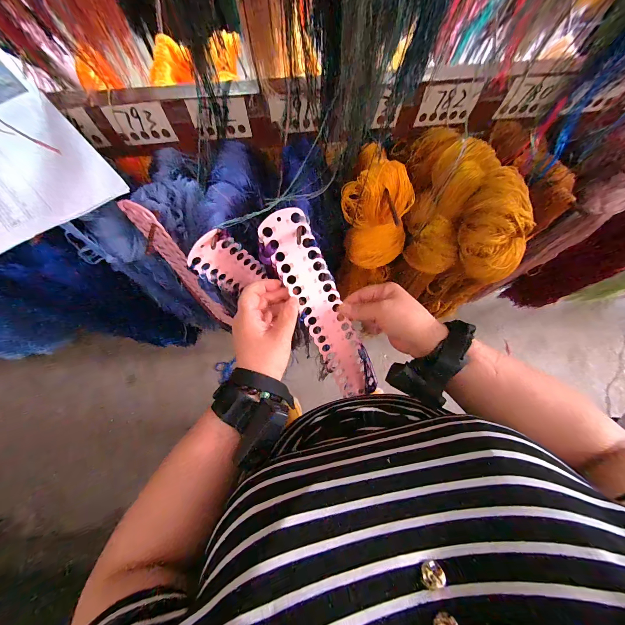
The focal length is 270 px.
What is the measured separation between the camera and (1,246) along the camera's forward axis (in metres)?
0.281

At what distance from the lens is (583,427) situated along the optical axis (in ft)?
0.888

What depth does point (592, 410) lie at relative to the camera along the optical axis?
27.6 centimetres

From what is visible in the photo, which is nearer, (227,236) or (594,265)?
(227,236)

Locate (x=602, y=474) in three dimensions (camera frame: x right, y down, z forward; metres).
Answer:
(0.274, 0.154, 0.255)

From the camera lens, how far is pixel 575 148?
1.445 feet

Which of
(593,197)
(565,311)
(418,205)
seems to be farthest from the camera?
(565,311)

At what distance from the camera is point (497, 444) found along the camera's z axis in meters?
0.231

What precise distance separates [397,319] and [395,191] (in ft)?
0.533

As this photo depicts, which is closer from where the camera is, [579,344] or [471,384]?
[471,384]

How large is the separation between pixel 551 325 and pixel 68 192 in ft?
6.490

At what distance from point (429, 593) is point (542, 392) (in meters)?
0.234

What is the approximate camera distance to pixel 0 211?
0.286 meters

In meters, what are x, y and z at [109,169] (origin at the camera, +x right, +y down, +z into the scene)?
(-0.243, -0.172, 0.322)

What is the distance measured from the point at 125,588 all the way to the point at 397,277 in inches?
20.08

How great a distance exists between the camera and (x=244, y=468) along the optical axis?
0.265 m

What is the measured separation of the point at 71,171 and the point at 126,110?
0.107 metres

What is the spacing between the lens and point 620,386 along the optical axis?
4.404 feet

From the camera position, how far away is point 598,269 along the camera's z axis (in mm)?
578

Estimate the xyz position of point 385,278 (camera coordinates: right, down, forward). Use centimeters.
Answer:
(13.5, -6.2, 50.1)

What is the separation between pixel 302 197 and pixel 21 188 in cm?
31.0

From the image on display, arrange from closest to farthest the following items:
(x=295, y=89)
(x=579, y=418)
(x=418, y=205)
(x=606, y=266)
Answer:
(x=579, y=418) < (x=295, y=89) < (x=418, y=205) < (x=606, y=266)

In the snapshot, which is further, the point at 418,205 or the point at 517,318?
the point at 517,318
